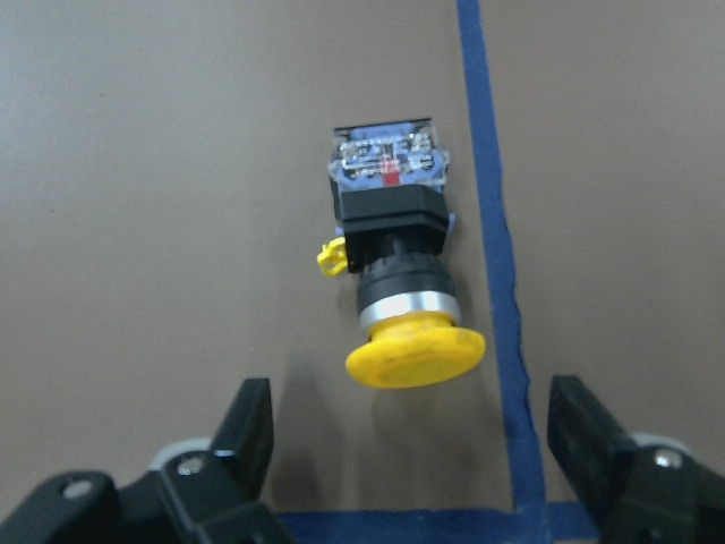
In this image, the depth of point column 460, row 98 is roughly two hundred seven millimetres.
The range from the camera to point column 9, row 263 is one hundred eighty-one millimetres.
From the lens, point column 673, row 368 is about one hundred sixty-four millimetres away.
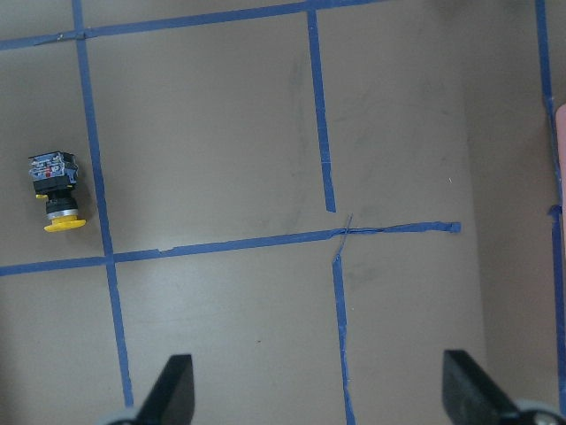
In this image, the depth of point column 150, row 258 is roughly four hundred forty-three millimetres.
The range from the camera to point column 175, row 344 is four hundred fifty millimetres.
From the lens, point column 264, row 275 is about four hundred forty-three millimetres away.
